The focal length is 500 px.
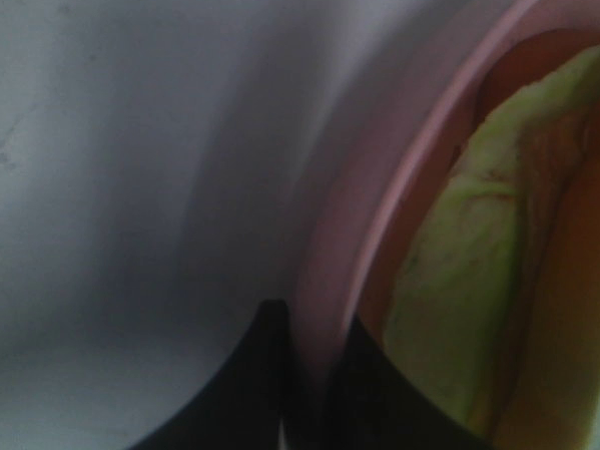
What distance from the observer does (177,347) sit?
127mm

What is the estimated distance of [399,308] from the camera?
0.394 feet

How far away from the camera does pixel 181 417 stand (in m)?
0.07

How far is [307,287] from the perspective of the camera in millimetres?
96

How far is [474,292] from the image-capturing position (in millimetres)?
121

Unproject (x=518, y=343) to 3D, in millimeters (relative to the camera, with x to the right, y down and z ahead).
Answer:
(51, 28, 119)

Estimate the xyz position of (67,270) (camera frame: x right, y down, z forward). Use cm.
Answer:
(-5.0, 1.0, 10.9)

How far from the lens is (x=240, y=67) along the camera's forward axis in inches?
4.61

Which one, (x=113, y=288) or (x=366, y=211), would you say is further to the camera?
(x=113, y=288)

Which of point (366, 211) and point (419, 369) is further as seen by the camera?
point (419, 369)

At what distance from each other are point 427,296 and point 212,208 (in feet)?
0.18

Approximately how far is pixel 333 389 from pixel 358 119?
0.08m

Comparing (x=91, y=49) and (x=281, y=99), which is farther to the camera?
(x=281, y=99)

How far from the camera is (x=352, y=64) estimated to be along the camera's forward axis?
0.13 meters

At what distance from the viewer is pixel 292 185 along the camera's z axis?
0.433 ft

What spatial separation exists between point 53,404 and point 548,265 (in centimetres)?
11.5

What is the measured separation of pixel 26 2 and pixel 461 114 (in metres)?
0.09
